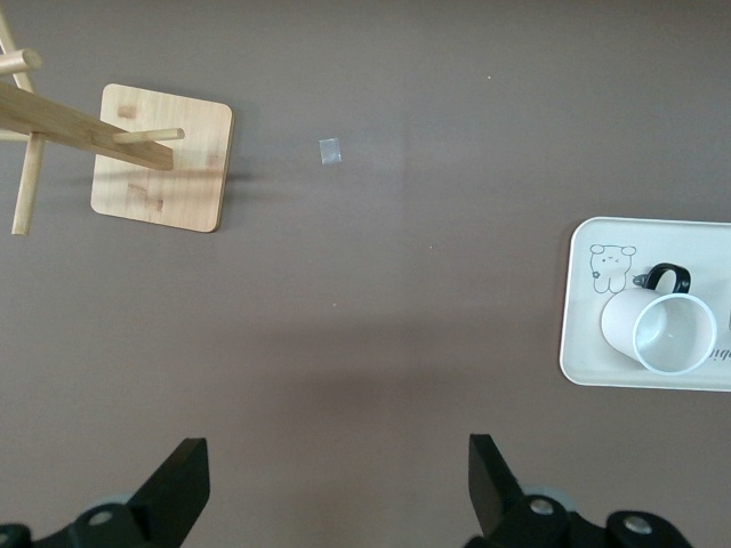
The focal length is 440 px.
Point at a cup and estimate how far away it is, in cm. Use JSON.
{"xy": [666, 331], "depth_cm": 57.4}
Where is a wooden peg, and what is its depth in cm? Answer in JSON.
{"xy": [34, 153], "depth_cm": 32.0}
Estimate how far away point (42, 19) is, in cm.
53.8
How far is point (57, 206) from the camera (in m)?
0.561
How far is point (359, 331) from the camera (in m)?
0.578
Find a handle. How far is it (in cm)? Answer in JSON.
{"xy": [656, 273], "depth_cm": 55.2}
